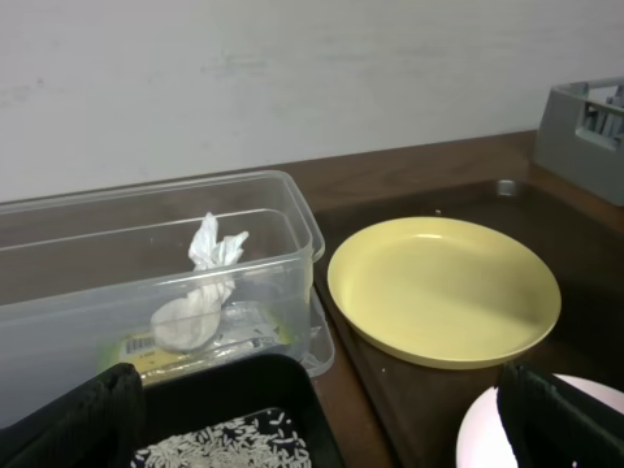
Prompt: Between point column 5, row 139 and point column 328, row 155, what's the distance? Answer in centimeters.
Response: 41.2 centimeters

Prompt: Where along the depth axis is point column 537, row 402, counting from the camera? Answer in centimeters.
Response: 7.4 centimeters

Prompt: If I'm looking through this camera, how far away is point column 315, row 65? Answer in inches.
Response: 22.0 inches

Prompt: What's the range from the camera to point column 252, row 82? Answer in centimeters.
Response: 54.9 centimeters

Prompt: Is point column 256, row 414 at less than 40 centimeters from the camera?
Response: Yep

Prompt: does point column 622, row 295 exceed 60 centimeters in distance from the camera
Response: Nope

